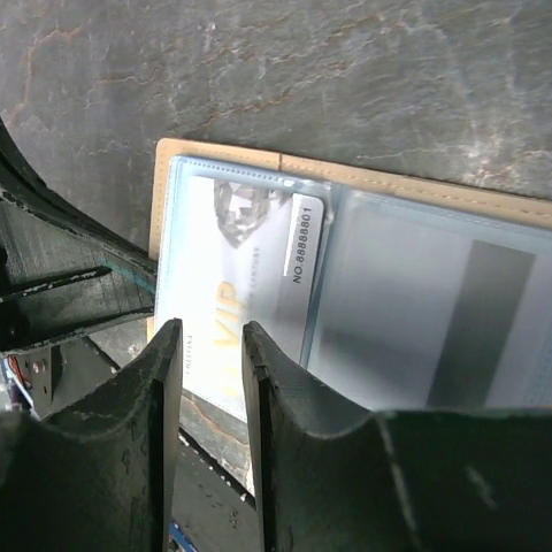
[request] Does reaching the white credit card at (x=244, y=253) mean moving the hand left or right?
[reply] Right
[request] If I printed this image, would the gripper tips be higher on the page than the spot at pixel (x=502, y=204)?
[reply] No
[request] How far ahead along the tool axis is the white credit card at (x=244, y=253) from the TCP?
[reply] 0.026 metres
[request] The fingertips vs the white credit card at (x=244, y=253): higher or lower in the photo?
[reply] Lower
